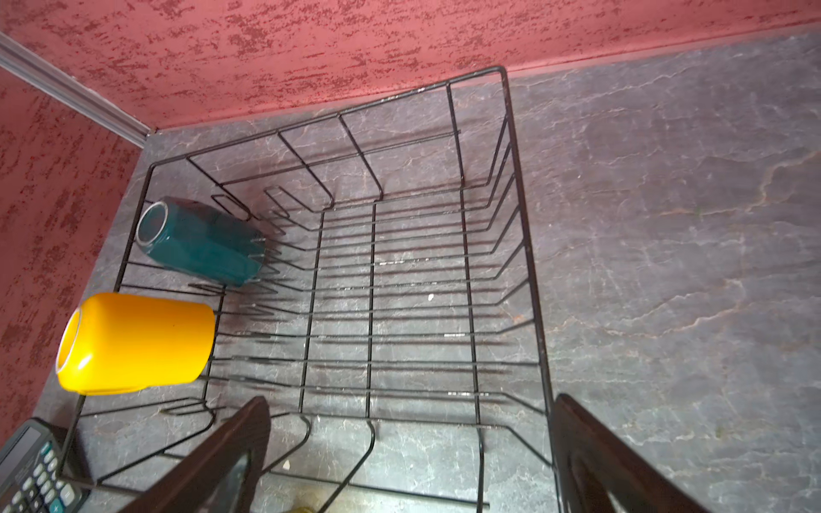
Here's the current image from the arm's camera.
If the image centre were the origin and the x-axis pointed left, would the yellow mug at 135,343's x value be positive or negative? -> positive
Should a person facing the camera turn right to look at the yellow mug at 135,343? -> yes
